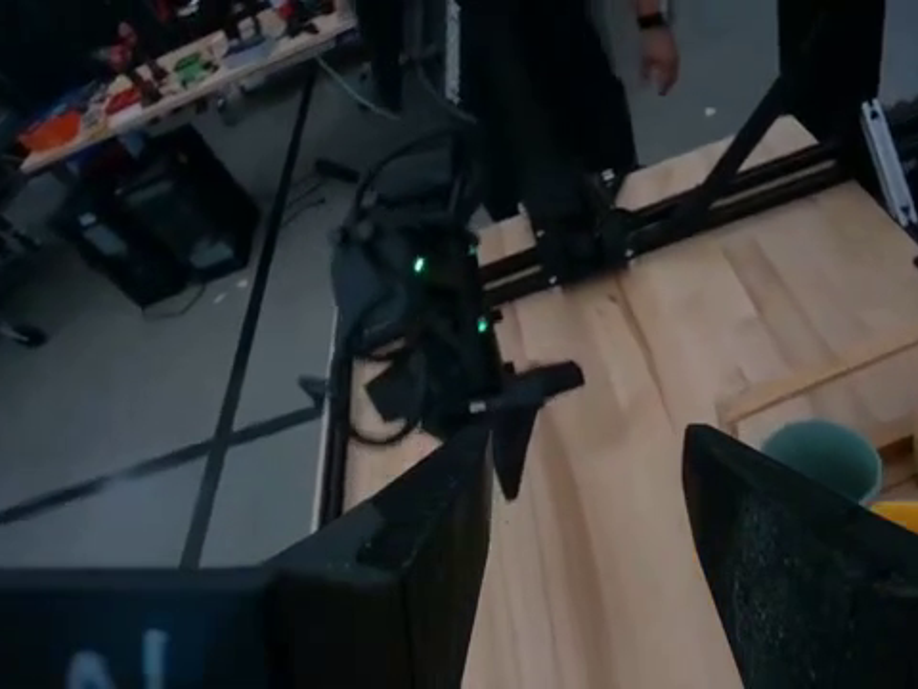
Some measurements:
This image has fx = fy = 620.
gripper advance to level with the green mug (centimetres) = 34.9
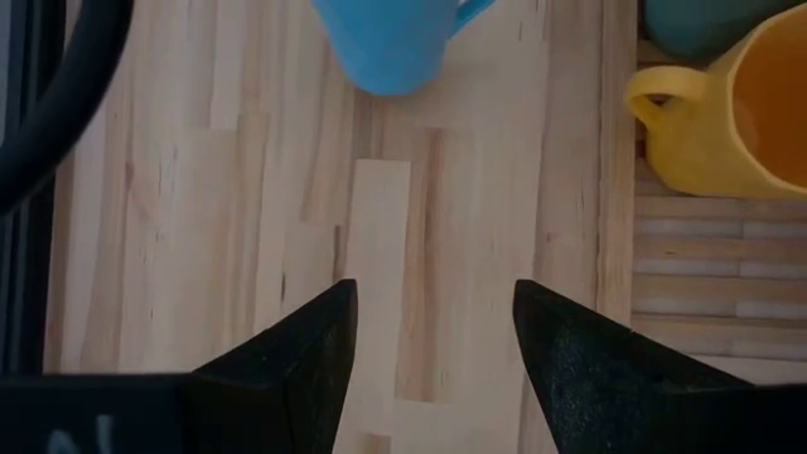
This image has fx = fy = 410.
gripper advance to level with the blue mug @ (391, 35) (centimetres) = 12.7
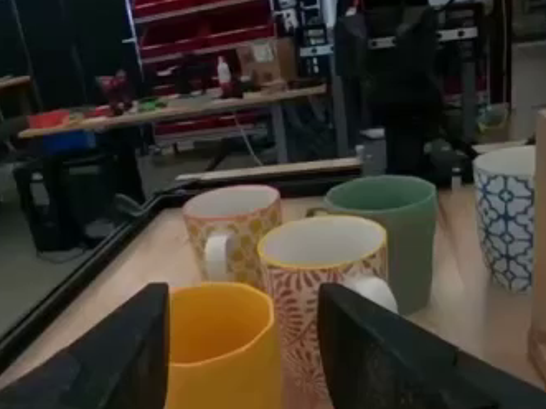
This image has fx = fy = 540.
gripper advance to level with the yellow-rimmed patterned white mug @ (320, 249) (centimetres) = 23.7
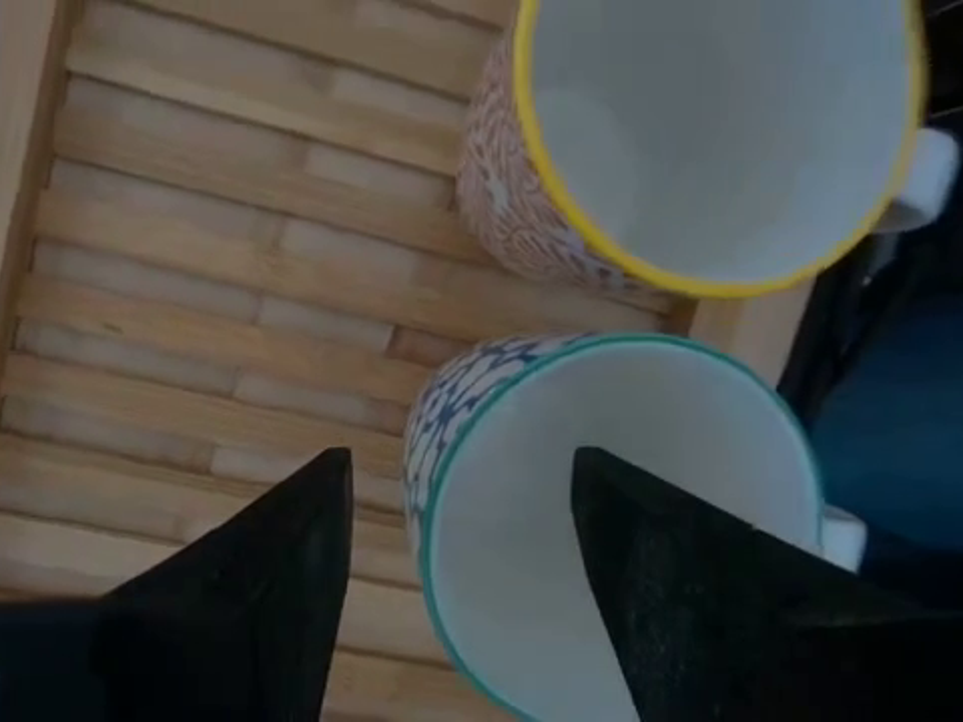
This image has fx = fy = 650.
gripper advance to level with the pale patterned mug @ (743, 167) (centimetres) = 5.8
